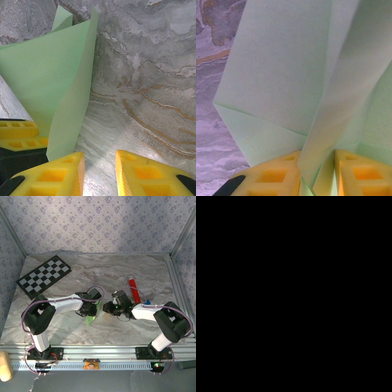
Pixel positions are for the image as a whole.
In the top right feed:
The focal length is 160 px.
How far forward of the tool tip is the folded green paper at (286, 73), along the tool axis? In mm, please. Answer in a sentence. Along the tool axis, the folded green paper at (286, 73) sits beyond the tool tip by 7 millimetres.
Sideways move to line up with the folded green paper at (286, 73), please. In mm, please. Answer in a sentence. The left/right gap between the gripper fingers and the folded green paper at (286, 73) measures 17 millimetres to the left.
